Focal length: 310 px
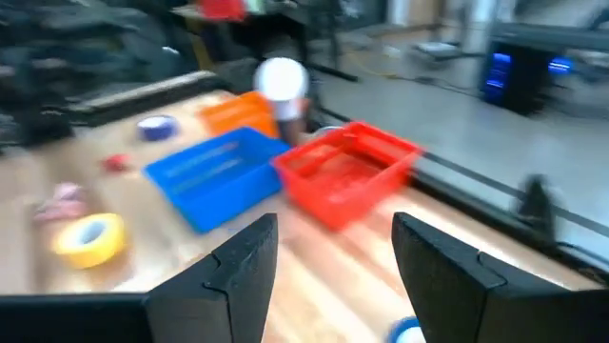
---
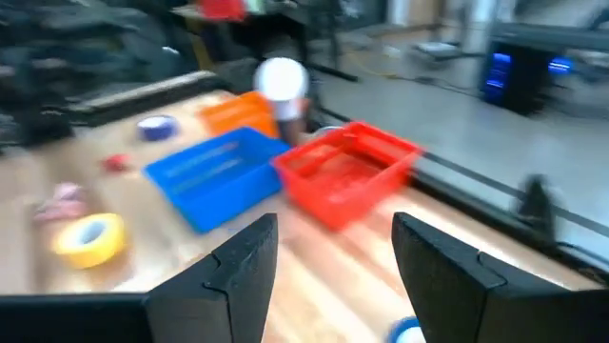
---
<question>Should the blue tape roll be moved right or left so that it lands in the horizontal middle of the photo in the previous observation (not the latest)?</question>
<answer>Right</answer>
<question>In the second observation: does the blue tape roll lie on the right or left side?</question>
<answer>Left</answer>
